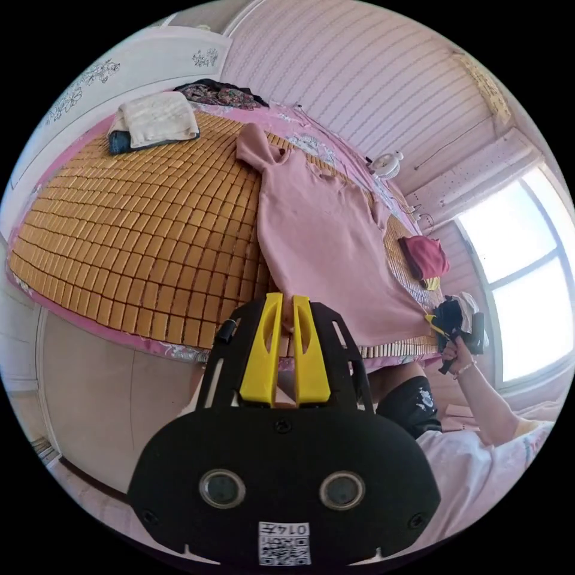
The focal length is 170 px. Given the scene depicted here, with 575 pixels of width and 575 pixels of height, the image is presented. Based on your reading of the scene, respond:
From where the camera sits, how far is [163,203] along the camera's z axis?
0.859ft

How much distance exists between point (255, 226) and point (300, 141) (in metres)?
0.794

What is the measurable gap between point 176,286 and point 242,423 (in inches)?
10.39

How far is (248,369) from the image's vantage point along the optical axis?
69 millimetres

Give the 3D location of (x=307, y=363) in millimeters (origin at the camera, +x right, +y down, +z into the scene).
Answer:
(9, 32, 74)

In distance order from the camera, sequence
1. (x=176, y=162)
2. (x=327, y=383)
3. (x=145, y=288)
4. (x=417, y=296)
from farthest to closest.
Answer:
1. (x=417, y=296)
2. (x=176, y=162)
3. (x=145, y=288)
4. (x=327, y=383)

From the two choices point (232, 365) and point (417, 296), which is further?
point (417, 296)

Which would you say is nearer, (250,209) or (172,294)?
(172,294)

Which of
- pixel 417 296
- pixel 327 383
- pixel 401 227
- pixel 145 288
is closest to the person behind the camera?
pixel 327 383

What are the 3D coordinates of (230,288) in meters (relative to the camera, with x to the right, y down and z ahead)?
(-0.102, -0.008, 0.284)

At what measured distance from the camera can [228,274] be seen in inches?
11.48

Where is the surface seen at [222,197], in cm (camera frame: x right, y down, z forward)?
(-15.2, -21.9, 33.2)

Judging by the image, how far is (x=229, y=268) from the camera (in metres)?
0.296

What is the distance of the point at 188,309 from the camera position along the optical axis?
24.2 cm

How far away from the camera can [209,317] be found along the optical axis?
25.4 centimetres

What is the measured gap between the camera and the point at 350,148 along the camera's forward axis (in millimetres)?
1170

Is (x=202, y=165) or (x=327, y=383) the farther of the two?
(x=202, y=165)

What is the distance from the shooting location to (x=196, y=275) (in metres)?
0.264

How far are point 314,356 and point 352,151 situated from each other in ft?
5.882

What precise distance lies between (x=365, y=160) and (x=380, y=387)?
184.0 centimetres

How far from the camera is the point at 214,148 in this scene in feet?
1.252

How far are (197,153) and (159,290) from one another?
1.409 ft
